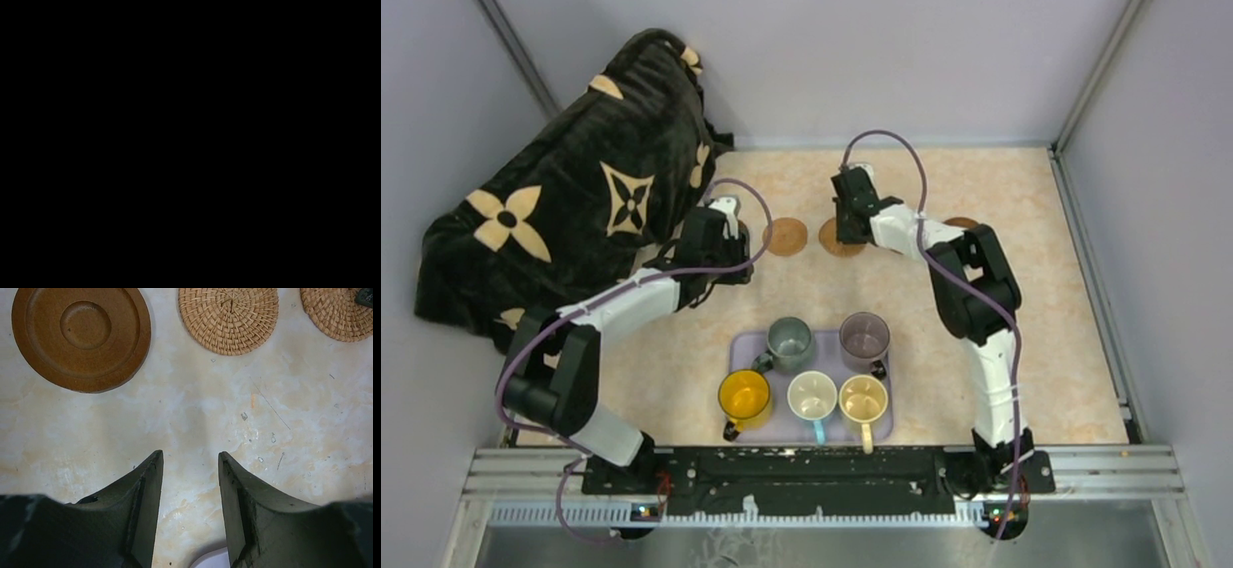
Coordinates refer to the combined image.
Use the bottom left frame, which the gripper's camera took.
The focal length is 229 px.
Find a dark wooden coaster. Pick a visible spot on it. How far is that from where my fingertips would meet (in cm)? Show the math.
Where the fingertips would meet: at (191, 457), depth ≈ 14.9 cm
Dark wooden coaster: at (82, 335), depth ≈ 19.3 cm
Forward = object depth - fingertip depth = 19.3 - 14.9 = 4.4 cm
Right of the fingertips ≈ -9.2 cm
Down from the fingertips ≈ -9.8 cm
Total distance = √(forward² + right² + down²) = √(4.4² + (-9.2)² + (-9.8)²) = 14.1 cm
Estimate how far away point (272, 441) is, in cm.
23.0
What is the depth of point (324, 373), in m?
0.234
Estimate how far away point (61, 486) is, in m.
0.201
